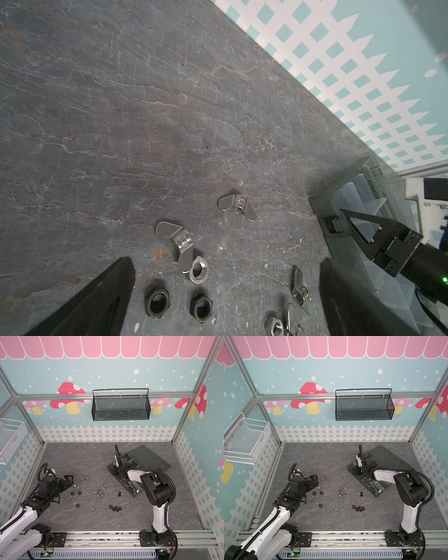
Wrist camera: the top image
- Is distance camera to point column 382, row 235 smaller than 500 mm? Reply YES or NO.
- YES
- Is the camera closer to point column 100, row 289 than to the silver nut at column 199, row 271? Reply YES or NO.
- YES
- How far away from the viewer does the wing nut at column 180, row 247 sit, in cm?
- approximately 19.9 cm
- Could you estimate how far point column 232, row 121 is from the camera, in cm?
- approximately 31.4 cm
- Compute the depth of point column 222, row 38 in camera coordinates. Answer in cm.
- approximately 36.7 cm
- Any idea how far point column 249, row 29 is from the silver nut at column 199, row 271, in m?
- approximately 0.484 m
